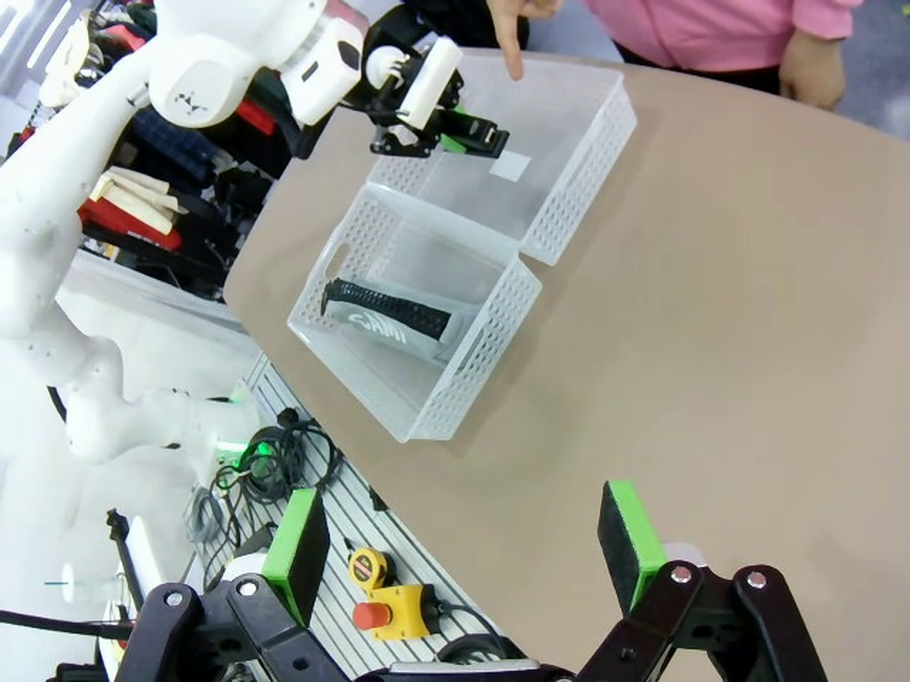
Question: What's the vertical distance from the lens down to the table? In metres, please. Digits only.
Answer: 0.434

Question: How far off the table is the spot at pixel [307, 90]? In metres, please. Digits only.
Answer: 0.280

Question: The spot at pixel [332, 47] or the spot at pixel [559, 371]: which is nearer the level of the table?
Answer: spot at pixel [559, 371]

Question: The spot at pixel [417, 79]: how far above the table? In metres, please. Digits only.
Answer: 0.229

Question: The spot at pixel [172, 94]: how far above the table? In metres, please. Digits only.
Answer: 0.367

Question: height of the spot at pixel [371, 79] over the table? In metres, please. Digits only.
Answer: 0.243

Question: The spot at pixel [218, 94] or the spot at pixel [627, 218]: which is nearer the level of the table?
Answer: spot at pixel [627, 218]

